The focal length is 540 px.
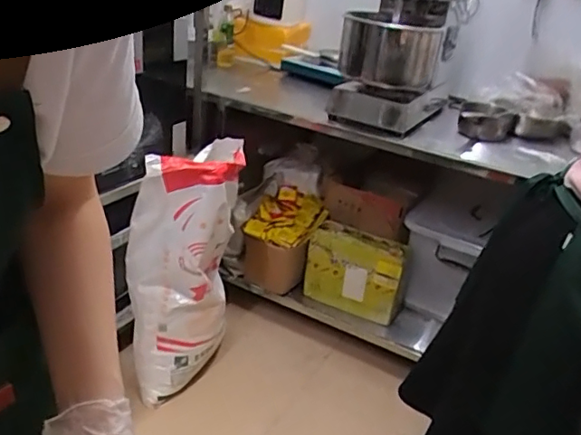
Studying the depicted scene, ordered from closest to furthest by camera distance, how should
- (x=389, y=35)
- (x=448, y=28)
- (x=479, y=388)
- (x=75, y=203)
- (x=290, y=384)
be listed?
1. (x=75, y=203)
2. (x=479, y=388)
3. (x=389, y=35)
4. (x=448, y=28)
5. (x=290, y=384)

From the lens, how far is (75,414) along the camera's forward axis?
426 mm

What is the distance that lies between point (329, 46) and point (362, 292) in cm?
93.8

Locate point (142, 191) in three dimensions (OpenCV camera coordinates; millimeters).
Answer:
(-367, -65, 1349)

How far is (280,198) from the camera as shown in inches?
79.10

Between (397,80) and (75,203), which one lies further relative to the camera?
(397,80)

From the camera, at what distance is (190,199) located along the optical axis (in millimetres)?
1387

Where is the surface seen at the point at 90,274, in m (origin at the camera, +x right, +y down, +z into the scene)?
(-0.174, 0.050, 0.472)

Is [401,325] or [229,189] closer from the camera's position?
[229,189]

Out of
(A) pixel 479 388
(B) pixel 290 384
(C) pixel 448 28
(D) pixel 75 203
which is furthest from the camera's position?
(B) pixel 290 384

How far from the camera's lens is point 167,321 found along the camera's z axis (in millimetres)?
1550

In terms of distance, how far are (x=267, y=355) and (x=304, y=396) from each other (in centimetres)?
20.6

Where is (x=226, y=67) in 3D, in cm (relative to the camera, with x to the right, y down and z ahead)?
(-24.7, -58.1, 210.7)

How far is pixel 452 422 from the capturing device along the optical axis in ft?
3.772

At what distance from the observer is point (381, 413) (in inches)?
64.36

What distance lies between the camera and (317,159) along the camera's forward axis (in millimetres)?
2111

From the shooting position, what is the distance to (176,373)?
156.2 centimetres

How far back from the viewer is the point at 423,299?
1.865 m

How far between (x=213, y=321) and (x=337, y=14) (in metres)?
1.188

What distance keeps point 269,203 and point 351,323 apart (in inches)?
20.00

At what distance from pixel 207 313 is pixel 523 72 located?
1217mm

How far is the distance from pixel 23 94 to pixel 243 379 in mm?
1712

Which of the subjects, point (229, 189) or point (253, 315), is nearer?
point (229, 189)
